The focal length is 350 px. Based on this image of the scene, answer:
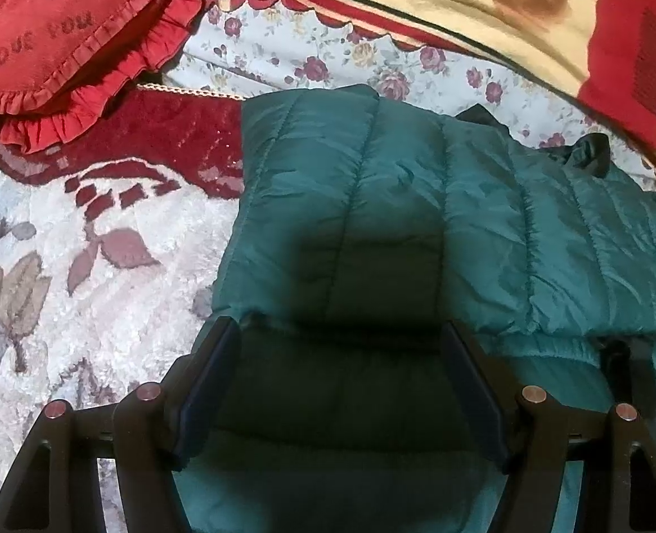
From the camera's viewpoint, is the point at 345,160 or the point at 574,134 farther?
the point at 574,134

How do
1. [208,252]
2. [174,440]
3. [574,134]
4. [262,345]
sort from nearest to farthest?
[174,440]
[262,345]
[208,252]
[574,134]

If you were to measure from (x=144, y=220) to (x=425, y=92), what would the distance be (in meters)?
0.264

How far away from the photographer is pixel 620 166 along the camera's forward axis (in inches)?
11.24

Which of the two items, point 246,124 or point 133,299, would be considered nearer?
point 133,299

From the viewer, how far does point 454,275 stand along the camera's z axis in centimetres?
14.5

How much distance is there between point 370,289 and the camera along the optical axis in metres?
0.144

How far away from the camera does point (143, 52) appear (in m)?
0.266

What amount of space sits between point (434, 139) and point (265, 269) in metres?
0.125

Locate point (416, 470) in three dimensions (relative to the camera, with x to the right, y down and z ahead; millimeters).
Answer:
(33, 79, 115)

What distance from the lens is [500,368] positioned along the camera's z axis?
85mm

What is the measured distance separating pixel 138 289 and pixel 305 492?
0.147 m

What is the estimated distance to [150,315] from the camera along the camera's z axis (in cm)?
17.4

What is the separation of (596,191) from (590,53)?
17.6cm

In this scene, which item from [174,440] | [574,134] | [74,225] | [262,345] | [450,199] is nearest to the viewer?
[174,440]

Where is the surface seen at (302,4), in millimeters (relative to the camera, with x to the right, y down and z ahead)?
(-26, -239, 252)

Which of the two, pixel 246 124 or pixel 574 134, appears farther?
pixel 574 134

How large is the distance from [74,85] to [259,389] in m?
0.324

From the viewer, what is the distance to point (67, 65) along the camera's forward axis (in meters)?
0.210

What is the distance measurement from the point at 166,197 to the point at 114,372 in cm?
13.4

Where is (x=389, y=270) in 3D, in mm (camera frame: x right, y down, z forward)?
(26, 2, 147)

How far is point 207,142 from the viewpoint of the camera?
27.6 centimetres

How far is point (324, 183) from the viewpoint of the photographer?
0.167 meters
